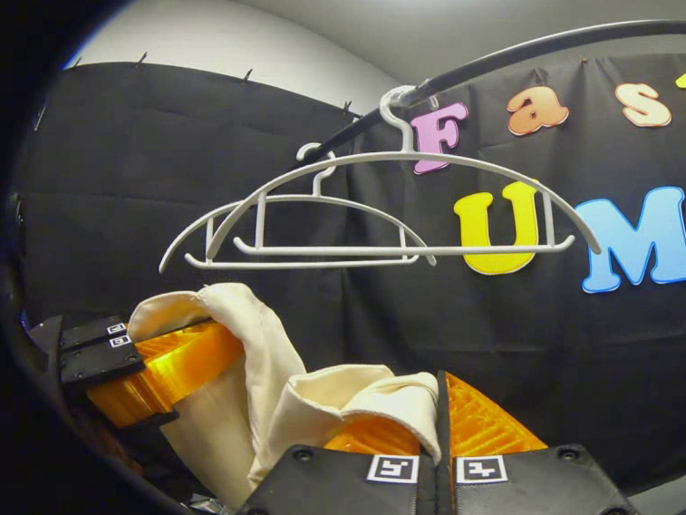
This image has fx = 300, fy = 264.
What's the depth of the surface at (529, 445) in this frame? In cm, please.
6.3 cm

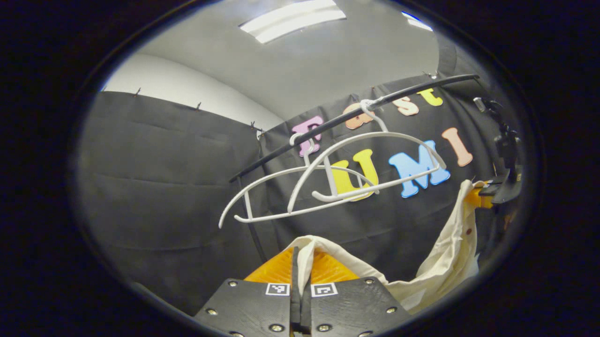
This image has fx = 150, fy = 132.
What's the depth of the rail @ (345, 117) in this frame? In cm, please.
30.2 cm

